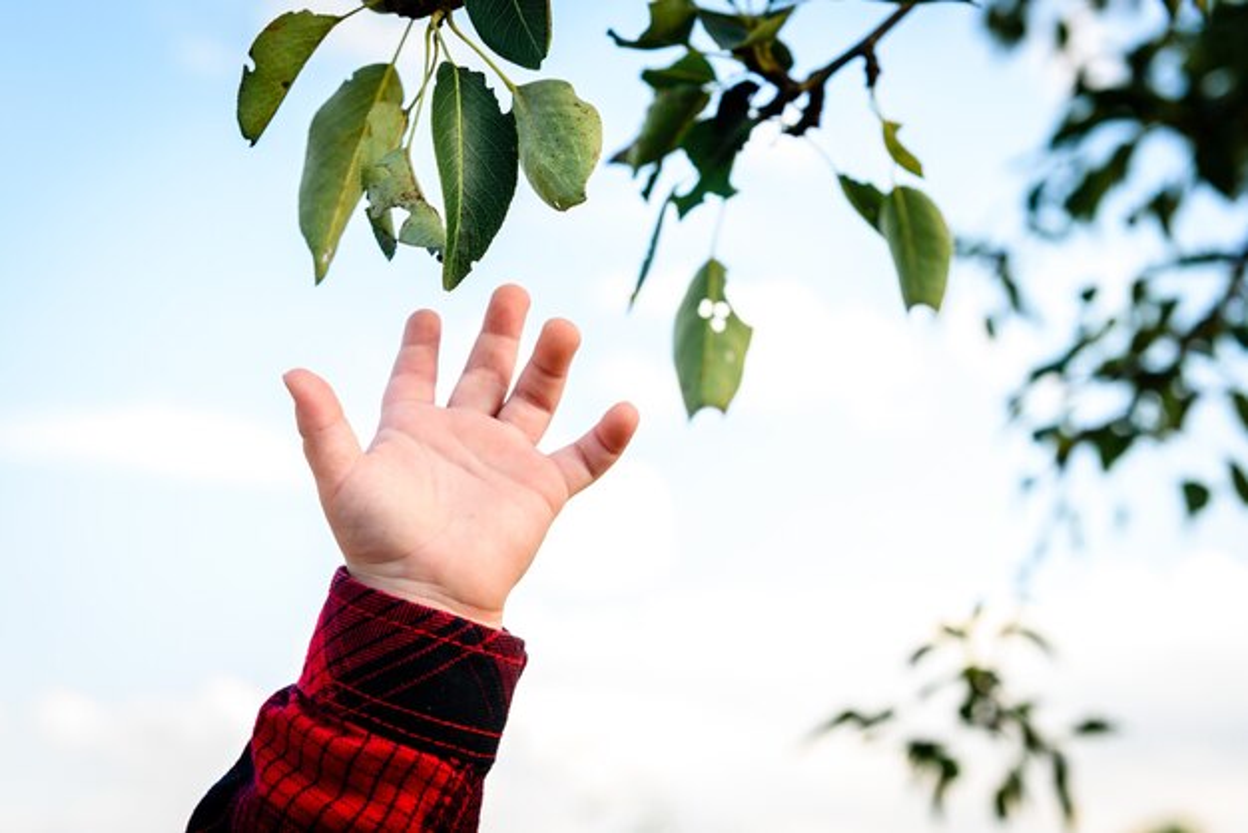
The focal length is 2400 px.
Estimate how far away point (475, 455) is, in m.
1.002
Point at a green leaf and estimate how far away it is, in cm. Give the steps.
Pixel: (471, 166)
Endpoints: (457, 285), (469, 70)
Apparent span = sqrt((469 - 457)^2 + (285 - 70)^2) = 215 px
Real span ≈ 6.1 cm
Depth = focal length * real span / apparent span = 2400 * 6.1 / 215 = 68.1 cm
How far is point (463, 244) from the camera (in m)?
0.677
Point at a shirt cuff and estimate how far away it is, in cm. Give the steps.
Pixel: (411, 672)
Endpoints: (315, 632), (507, 710)
Apparent span = sqrt((507 - 315)^2 + (710 - 632)^2) = 207 px
Real span ≈ 8.1 cm
Depth = focal length * real span / apparent span = 2400 * 8.1 / 207 = 93.9 cm
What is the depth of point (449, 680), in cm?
93.8
